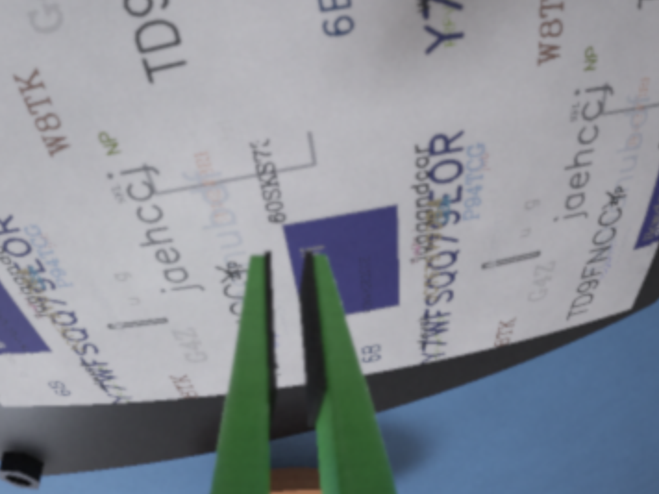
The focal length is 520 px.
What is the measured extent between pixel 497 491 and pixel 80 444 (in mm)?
302

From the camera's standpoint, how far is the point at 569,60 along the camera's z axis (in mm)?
127

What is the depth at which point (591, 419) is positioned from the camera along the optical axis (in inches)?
11.77

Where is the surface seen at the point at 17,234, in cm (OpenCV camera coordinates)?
(-9.5, -0.2, 14.0)

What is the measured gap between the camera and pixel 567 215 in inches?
6.56

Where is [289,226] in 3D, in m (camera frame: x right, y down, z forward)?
(-0.012, -0.006, 0.152)

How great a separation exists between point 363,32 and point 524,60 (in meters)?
0.045

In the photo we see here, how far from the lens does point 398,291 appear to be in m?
0.179

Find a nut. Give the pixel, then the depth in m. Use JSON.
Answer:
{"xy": [23, 469], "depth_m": 0.239}

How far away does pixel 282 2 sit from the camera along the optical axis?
10.7 cm

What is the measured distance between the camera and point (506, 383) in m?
0.240

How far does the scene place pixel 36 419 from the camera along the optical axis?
21.8 centimetres

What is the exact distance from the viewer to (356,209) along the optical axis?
15.1 centimetres
